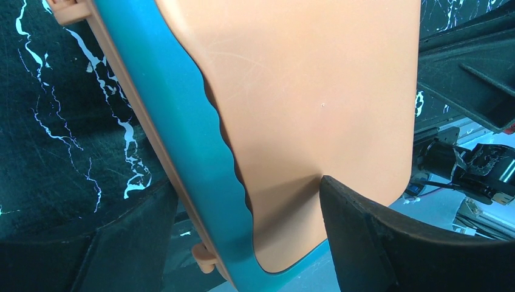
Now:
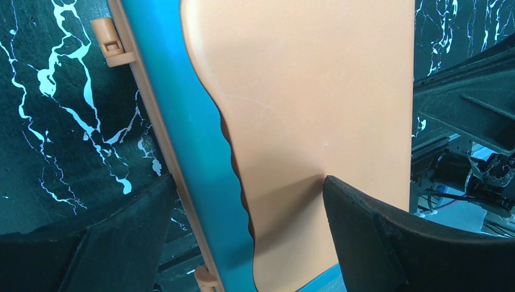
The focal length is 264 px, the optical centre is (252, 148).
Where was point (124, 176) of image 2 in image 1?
[126, 120]
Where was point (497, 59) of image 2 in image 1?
moved
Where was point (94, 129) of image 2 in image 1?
[100, 61]
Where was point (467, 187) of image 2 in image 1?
[453, 176]
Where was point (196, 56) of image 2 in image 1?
out of view
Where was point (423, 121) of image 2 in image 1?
[419, 108]
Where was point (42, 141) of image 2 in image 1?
[40, 65]
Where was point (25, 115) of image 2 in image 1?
[22, 31]
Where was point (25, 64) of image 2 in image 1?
out of view
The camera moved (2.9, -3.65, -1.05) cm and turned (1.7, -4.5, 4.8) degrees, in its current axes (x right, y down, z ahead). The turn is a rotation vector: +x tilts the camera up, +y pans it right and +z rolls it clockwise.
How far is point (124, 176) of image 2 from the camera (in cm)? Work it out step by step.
Match in image 1: (126, 120)
Lens distortion: small
Corrected for the turn = (126, 120) rotated by (-1.7, 4.5, -4.8) degrees = (149, 138)
Shift in y = 138 - 176 = -38 px
Pixels from centre = 138 - 148 = -10 px
Depth = (focal length × move down - pixels from centre × move ahead) / shift = (264 × (-3.65) - (-10) × (-1.05)) / (-38) = (-963.6 - 10.5) / (-38) = -974.1 / (-38) = 25.6 cm
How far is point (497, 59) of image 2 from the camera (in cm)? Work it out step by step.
Match in image 1: it moved, so can't triangulate
Depth ≈ 17.1 cm
